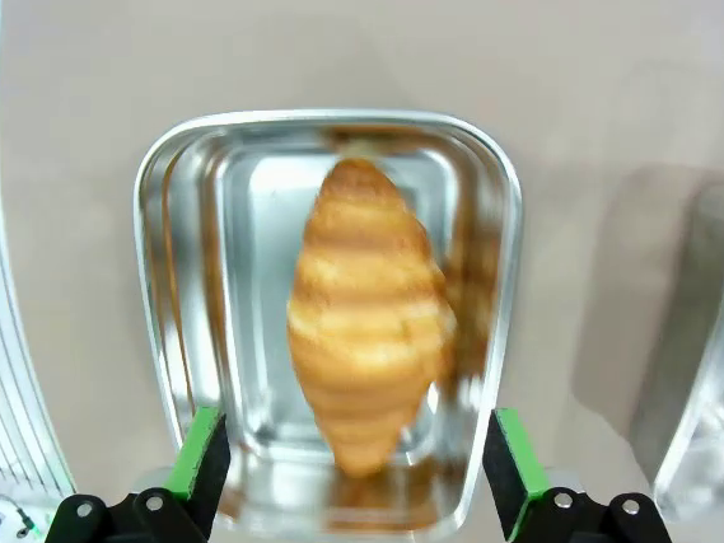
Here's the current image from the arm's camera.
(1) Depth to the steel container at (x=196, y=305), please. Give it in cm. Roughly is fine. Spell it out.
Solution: Eighteen centimetres
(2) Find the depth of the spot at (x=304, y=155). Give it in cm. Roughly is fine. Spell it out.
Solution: Eighteen centimetres
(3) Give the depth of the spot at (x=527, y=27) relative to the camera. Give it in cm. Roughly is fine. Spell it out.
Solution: Seventeen centimetres
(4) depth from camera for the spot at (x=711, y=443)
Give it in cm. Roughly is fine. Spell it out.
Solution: Twenty-one centimetres
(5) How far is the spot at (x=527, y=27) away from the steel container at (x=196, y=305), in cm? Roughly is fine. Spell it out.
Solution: Eighteen centimetres
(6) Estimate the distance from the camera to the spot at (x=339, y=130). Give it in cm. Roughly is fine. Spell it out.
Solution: Sixteen centimetres
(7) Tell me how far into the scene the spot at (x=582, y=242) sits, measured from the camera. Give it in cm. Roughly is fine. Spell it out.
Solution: Twenty centimetres
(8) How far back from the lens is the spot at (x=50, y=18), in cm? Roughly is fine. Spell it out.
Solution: Seventeen centimetres
